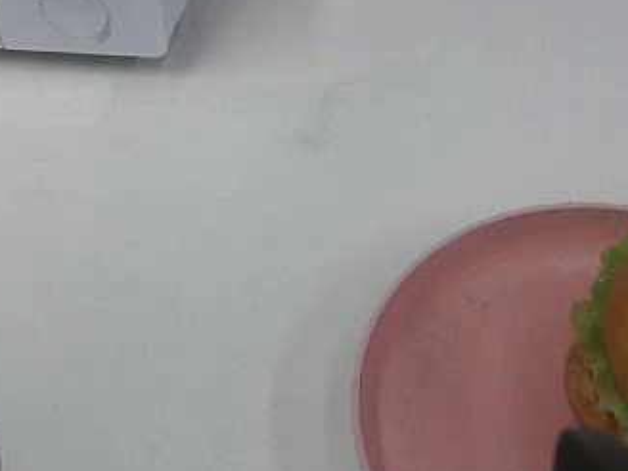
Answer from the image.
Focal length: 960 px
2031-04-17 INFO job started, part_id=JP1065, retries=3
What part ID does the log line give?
JP1065
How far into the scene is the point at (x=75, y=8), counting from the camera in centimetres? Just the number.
50
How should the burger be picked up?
Hold it gently from both sides so that it isn't squashed and the layers stay together.
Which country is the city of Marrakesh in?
Marrakesh is in Morocco.
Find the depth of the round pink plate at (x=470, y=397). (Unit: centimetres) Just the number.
40
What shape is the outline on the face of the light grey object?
A circle
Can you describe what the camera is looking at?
The view looks down on a pale, lightly marked surface. A dish holding what looks like a burger with lettuce is partly in view on the right, and part of a light grey object shows at the top left. A dark, blurry shape is at the lower right edge.
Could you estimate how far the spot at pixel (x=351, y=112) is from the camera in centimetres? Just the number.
52
